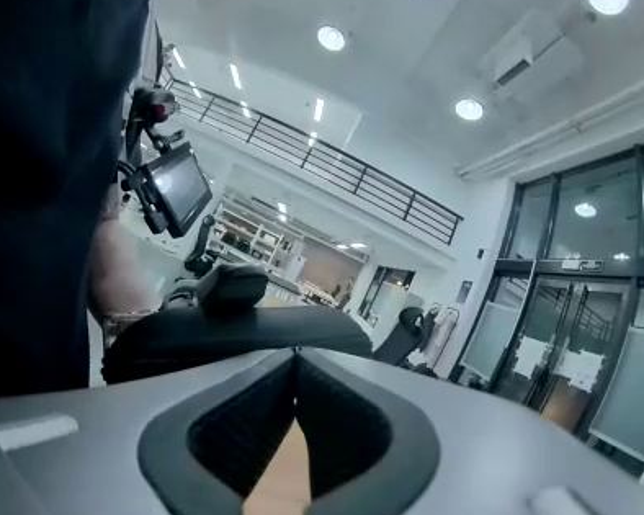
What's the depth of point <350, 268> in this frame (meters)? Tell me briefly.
Approximately 5.77 m.
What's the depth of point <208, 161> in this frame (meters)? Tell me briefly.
Approximately 4.45 m.
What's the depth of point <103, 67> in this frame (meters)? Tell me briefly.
Approximately 0.10 m.
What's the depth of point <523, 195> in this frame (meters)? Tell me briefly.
Approximately 3.92 m.
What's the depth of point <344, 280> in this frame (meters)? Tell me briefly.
Approximately 5.77 m.
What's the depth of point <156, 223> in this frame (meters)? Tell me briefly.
Approximately 0.20 m.
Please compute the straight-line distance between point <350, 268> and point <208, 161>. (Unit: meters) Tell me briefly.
Approximately 3.91 m.
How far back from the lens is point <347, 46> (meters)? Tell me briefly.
I'd estimate 3.24 m.
